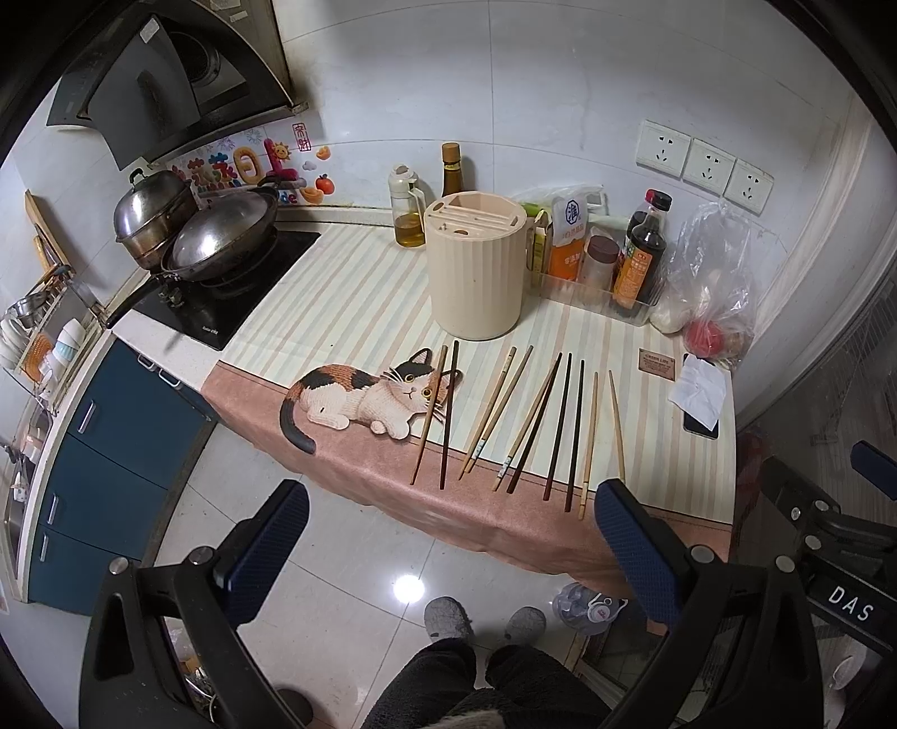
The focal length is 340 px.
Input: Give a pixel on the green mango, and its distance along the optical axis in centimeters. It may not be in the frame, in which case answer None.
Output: None
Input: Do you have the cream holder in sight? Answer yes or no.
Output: yes
